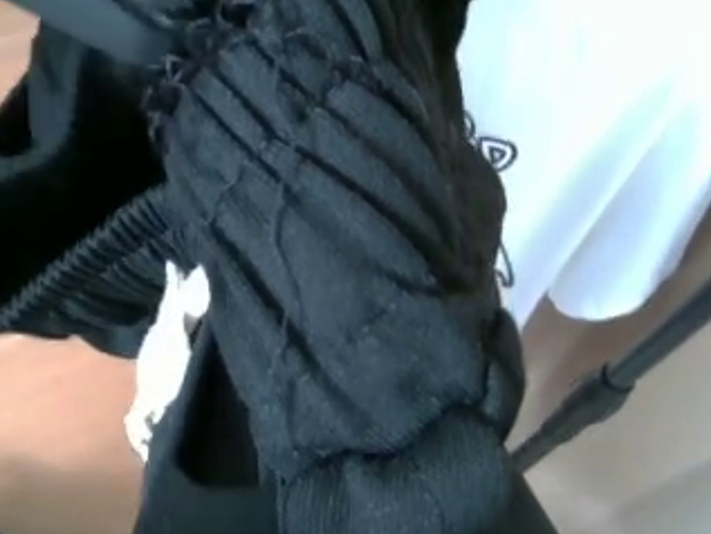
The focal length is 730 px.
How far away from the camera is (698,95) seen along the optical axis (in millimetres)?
554

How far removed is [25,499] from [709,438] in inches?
39.95

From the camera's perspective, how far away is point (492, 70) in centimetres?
62.2

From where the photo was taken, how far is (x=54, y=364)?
129.4cm

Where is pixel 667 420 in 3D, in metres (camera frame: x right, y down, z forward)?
(0.350, 0.176, 0.875)

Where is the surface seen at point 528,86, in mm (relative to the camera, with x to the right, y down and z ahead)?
(140, -150, 635)

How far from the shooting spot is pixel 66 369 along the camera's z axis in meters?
1.294

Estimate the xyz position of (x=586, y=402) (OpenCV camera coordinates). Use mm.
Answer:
(156, 94, 524)

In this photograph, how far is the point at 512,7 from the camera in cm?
57.4

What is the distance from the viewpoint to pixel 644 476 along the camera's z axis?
96.4 centimetres

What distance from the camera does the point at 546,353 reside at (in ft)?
3.216

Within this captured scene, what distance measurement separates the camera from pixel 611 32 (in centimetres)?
58.8

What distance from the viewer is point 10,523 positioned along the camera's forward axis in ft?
3.704

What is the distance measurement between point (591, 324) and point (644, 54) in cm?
36.8

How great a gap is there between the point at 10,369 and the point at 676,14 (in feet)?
3.876
